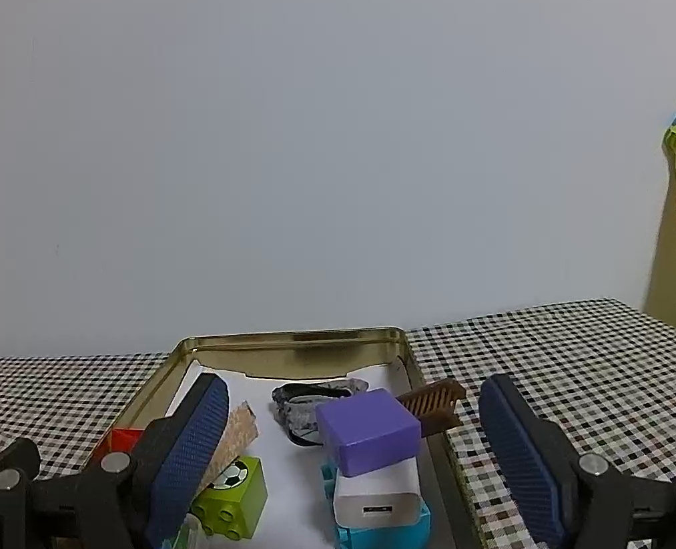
Hey, which is nearer the camera, the white charger at [378, 497] or the gold metal tin at [294, 339]?

the white charger

Which is further into the scene, the brown comb at [431, 401] or the cyan toy brick at [388, 539]?

the brown comb

Q: distance between the gold metal tin at [294, 339] and the purple block at [367, 430]? Report lengths in m.

0.199 metres

Which would the camera see as farther away: point [398, 427] or point [485, 324]?

point [485, 324]

How much more depth does point [250, 263] have than the purple block at [367, 430]? Report lengths in m.

0.262 metres

which one closer to camera, the green toy brick at [233, 497] or point [351, 33]?

the green toy brick at [233, 497]

